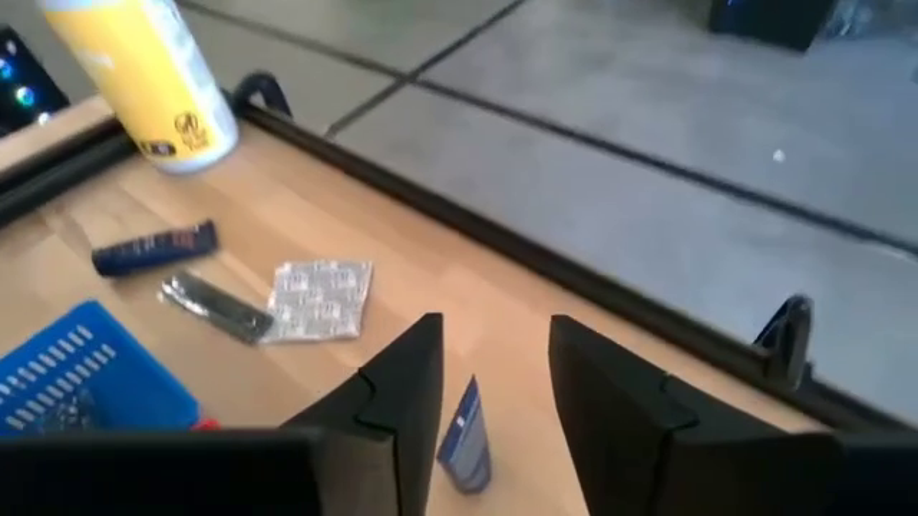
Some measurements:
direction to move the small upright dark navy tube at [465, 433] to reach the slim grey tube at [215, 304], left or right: left
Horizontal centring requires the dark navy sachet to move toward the right.
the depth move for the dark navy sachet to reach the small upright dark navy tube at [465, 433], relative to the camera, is closer
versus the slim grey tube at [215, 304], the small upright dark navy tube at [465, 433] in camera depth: closer
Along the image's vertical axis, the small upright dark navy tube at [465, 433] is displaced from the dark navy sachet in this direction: down.
